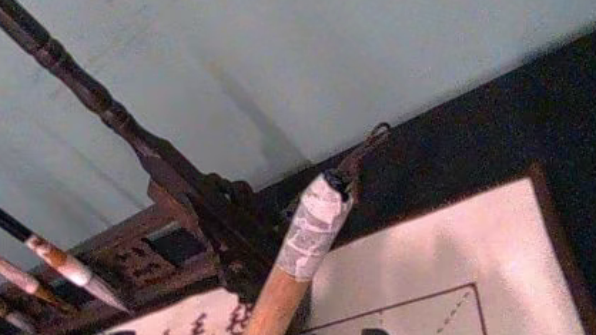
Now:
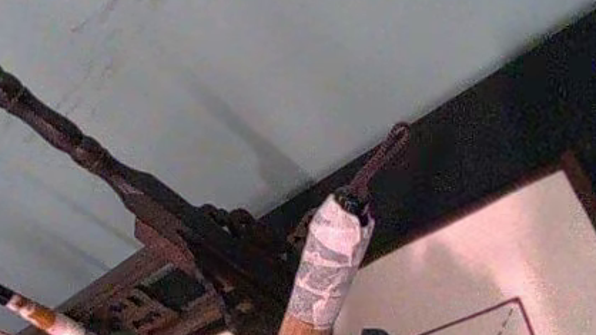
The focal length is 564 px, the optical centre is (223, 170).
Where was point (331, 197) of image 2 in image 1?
[321, 176]
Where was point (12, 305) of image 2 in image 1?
[30, 243]
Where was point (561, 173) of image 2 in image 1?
[527, 180]
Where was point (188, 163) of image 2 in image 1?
[198, 134]
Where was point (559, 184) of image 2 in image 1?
[523, 190]
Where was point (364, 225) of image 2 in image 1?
[344, 201]
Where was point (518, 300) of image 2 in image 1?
[473, 285]
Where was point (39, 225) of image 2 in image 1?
[52, 176]
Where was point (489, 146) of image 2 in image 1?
[471, 149]
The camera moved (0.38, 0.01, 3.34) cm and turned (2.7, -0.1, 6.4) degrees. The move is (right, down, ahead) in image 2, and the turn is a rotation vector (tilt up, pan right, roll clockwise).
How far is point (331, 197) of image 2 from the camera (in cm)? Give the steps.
Match in image 1: (321, 176)
Lens distortion: small
Corrected for the turn = (321, 176) rotated by (-2.7, 0.1, -6.4) degrees = (324, 192)
Parallax in x = 324 - 331 = -7 px, too small to triangulate
Depth ≈ 13.8 cm
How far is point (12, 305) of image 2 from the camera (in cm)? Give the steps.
Match in image 1: (30, 243)
Lens distortion: small
Corrected for the turn = (30, 243) rotated by (-2.7, 0.1, -6.4) degrees = (40, 291)
Parallax in x = 40 - 12 = 28 px
Pixels from centre = 40 - 223 = -183 px
Depth = (focal length × move right - pixels from centre × move ahead) / parallax = (564 × 0.38 - (-183) × 3.34) / 28 = (214.32 - (-611.22)) / 28 = 825.54 / 28 = 29.5 cm
